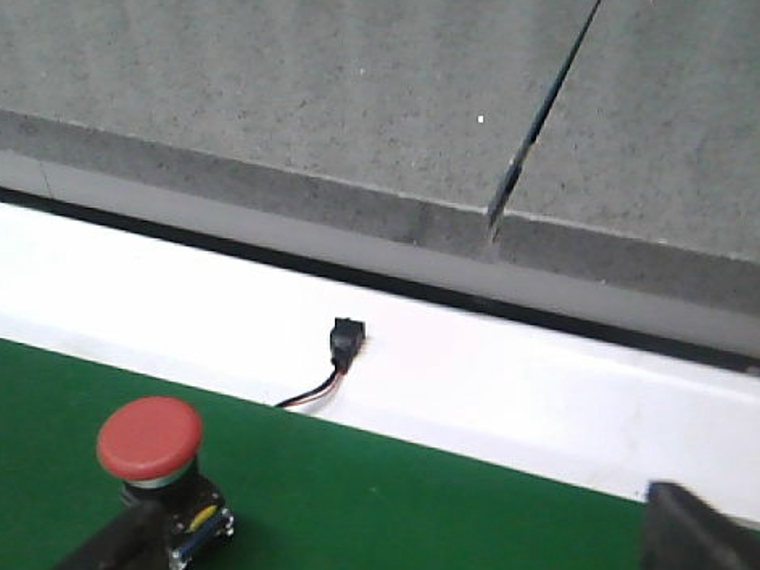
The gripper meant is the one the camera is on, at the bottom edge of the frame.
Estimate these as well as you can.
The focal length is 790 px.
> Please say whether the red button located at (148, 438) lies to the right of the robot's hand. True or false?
false
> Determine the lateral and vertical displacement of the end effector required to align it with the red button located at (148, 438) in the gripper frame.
9.1 centimeters to the left, 6.1 centimeters down
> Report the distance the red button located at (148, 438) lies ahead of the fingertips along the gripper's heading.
15.0 centimeters
